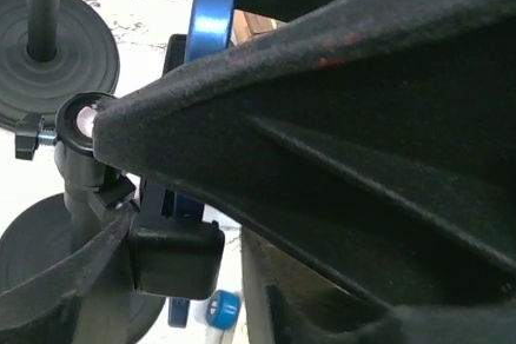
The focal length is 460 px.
[request] What's the camera's distance to the black clamp stand at (33,46)? In millimeters, please. Roughly is fine. Format: JSON
[reply] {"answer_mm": 302}
[request] Relative to the hand, does the black clamp stand at (33,46) fall on the left or right? Format: JSON
[reply] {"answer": "left"}
